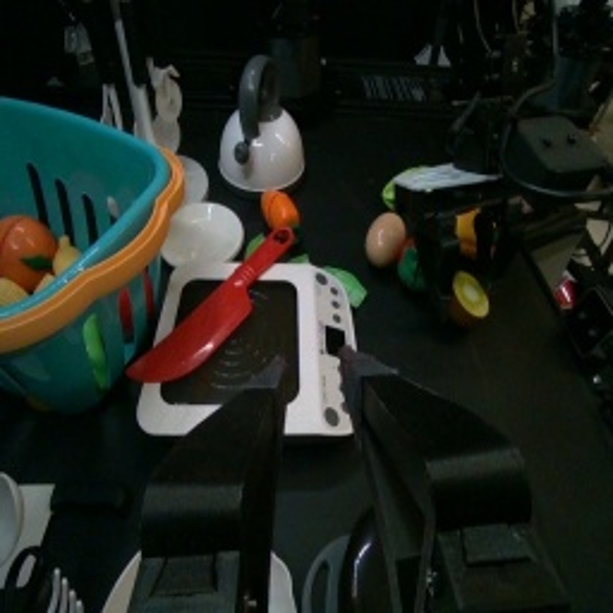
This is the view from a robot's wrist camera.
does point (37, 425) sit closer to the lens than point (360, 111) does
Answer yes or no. yes
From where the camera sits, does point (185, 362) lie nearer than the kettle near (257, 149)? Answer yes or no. yes
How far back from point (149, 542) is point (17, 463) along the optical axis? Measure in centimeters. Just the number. 24.8
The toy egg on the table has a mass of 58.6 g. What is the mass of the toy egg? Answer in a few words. 58.6 g
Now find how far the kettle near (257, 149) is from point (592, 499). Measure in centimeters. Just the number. 45.8
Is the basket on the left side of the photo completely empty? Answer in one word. No
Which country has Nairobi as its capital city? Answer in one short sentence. Nairobi is the capital of Kenya.
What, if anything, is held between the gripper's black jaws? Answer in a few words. Nothing, the jaws are empty
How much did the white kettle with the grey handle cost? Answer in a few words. Can't tell from the photo
